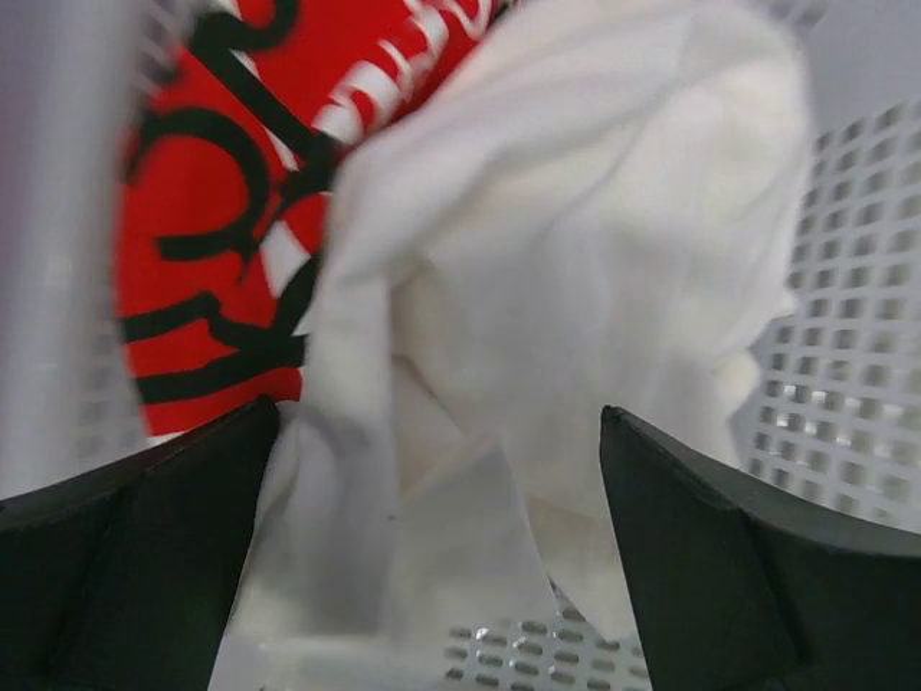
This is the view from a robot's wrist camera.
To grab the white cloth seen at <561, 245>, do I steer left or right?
I'd say right.
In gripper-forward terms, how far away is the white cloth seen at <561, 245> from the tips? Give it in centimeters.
The white cloth seen at <561, 245> is 3.7 cm ahead.
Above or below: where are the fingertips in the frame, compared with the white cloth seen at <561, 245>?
In the frame, the fingertips are below the white cloth seen at <561, 245>.
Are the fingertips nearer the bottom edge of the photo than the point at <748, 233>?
Yes.
